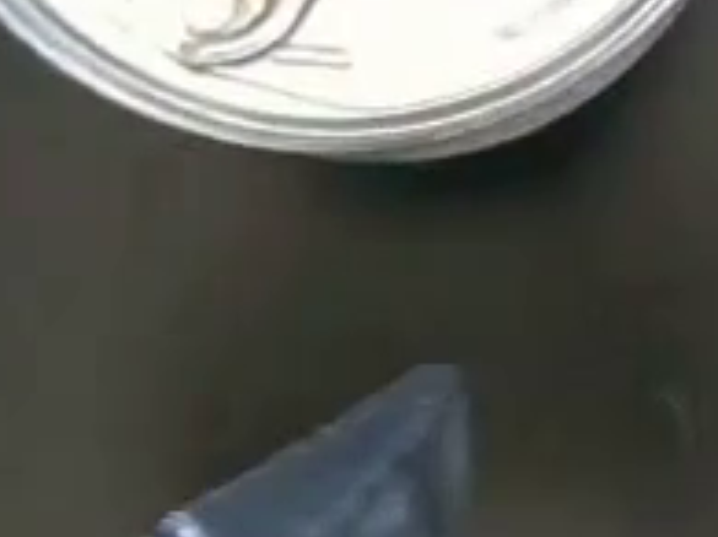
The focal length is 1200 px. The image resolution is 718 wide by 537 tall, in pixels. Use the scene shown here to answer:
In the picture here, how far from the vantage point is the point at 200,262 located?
150 millimetres

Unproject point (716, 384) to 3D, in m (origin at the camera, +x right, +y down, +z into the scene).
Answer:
(0.042, 0.014, 0.138)

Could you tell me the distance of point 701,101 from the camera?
0.139 metres

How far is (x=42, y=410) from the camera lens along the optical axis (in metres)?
0.153

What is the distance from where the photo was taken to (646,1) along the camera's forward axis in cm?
10.8

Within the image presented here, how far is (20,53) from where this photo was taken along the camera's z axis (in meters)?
0.154

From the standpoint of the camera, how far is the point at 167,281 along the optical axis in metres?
0.151

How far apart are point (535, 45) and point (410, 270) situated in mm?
42

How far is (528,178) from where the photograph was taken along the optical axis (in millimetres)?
143

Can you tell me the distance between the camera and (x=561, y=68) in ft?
0.362

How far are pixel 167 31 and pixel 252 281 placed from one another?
41mm

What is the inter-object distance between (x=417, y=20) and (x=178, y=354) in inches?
2.21

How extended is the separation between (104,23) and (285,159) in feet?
0.119

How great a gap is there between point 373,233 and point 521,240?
17 mm

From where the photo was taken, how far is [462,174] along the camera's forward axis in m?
0.144

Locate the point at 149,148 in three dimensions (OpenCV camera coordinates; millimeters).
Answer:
(-23, -14, 151)

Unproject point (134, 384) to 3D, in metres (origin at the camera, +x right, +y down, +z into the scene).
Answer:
(-0.025, 0.013, 0.151)

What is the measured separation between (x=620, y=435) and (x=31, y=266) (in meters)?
0.071
